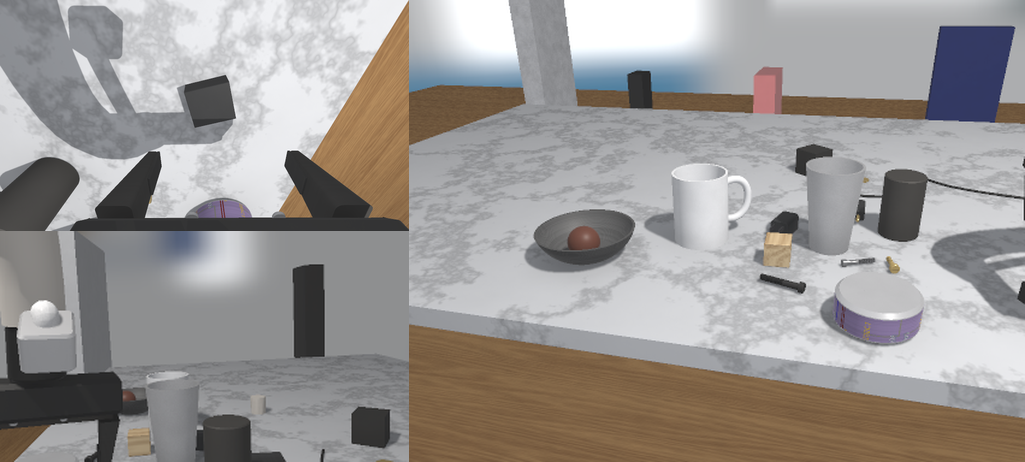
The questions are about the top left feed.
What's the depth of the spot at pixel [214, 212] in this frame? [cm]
~24.3 cm
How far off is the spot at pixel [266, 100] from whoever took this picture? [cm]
~20.1 cm
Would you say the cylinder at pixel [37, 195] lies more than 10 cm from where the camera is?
yep
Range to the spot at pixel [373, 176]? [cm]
~116.9 cm
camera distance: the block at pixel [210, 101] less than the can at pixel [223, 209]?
yep
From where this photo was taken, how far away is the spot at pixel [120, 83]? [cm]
~18.9 cm
